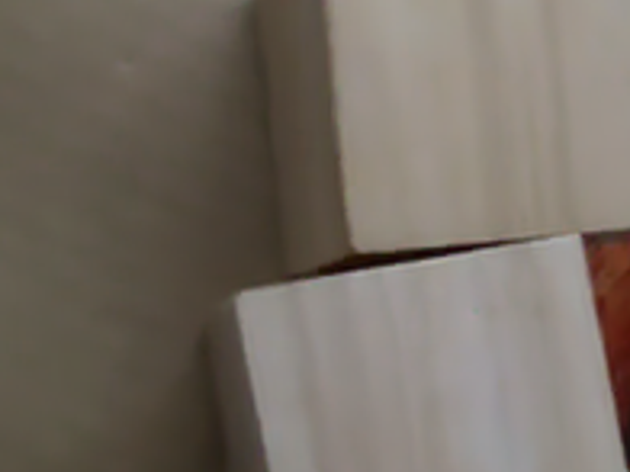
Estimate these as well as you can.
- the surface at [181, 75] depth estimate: 29.5 cm
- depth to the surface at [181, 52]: 29.5 cm
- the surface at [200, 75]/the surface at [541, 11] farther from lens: the surface at [200, 75]
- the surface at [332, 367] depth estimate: 23.0 cm
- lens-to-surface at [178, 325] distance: 28.7 cm
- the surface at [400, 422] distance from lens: 23.0 cm
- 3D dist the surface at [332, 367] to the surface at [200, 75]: 8.8 cm
